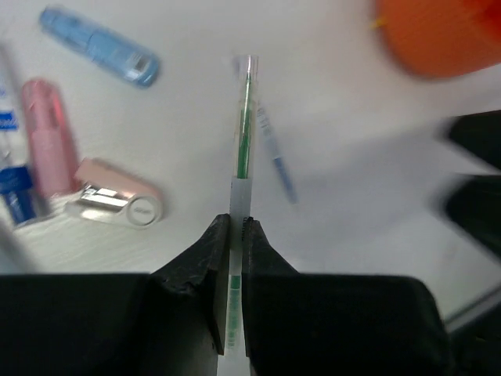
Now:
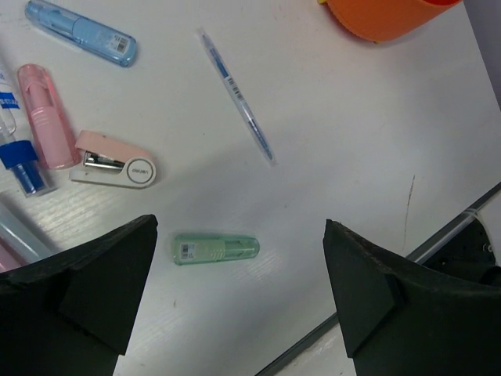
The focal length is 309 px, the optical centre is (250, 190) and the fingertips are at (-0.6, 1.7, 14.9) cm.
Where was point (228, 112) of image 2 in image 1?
[252, 147]
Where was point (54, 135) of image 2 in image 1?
[54, 160]
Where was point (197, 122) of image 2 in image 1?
[215, 156]
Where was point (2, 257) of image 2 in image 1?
out of view
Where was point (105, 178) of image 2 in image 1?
[103, 216]
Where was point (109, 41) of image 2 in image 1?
[127, 60]
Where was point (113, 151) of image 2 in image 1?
[115, 184]
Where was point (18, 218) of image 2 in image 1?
[6, 248]
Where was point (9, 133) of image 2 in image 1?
[4, 157]
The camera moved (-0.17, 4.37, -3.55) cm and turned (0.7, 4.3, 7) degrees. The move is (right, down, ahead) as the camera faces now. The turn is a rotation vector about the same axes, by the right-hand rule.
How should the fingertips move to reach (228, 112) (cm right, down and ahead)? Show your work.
In image 1: (252, 147)
Lens distortion: small
Corrected for the turn = (252, 147) rotated by (-0.7, -4.3, -7) degrees = (224, 152)
Parallax in y = 152 - 112 = 40 px
Pixels from centre = 152 - 190 = -38 px
Depth = (focal length * move down - pixels from centre * move ahead) / parallax = (309 * 4.37 - (-38) * (-3.55)) / 40 = (1350.33 - 134.9) / 40 = 1215.43 / 40 = 30.4 cm
Right of the camera = (x - centre x) * depth / focal length = (228 - 250) * 30.4 / 309 = -2.2 cm
Down from the camera = (y - centre y) * depth / focal length = (112 - 190) * 30.4 / 309 = -7.7 cm
Offset = (right, down, depth) - fingertips = (-2.2, -7.7, 30.4) - (-0.6, 1.7, 14.9) = (-1.6, -9.4, 15.5) cm
Between the fingers? no
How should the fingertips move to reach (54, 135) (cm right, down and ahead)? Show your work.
In image 1: (54, 160)
Lens distortion: small
Corrected for the turn = (54, 160) rotated by (-0.7, -4.3, -7) degrees = (18, 189)
Parallax in y = 189 - 135 = 54 px
Pixels from centre = 189 - 190 = -1 px
Depth = (focal length * move down - pixels from centre * move ahead) / parallax = (309 * 4.37 - (-1) * (-3.55)) / 54 = (1350.33 - 3.55) / 54 = 1346.78 / 54 = 24.9 cm
Right of the camera: about -16.0 cm
Down from the camera: about -4.6 cm
Offset = (right, down, depth) - fingertips = (-16.0, -4.6, 24.9) - (-0.6, 1.7, 14.9) = (-15.4, -6.3, 10.0) cm
Between the fingers? no
